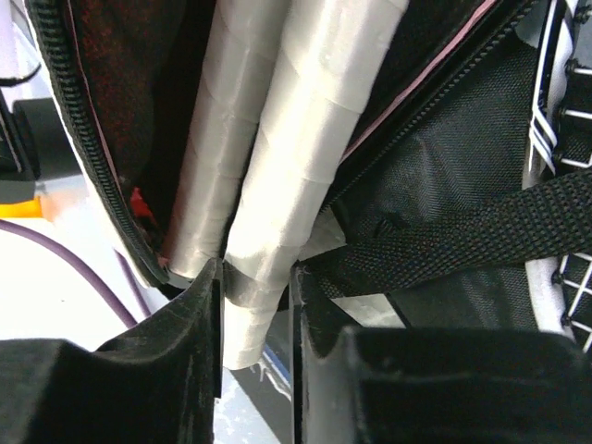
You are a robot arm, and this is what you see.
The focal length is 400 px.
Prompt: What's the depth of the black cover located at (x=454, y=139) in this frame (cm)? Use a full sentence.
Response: Relative to the camera, the black cover located at (x=454, y=139) sits at a depth of 11.3 centimeters.

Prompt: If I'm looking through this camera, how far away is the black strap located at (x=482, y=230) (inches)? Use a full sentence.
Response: The black strap located at (x=482, y=230) sits 4.2 inches from the camera.

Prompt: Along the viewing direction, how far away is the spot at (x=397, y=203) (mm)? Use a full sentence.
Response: From the lens, the spot at (x=397, y=203) is about 128 millimeters away.

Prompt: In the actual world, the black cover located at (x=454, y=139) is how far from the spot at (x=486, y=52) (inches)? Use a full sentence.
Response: Between the black cover located at (x=454, y=139) and the spot at (x=486, y=52), the distance is 0.9 inches.

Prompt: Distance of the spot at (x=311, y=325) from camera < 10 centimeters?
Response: Yep.

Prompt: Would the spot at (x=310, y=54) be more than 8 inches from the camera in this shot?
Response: Nope.

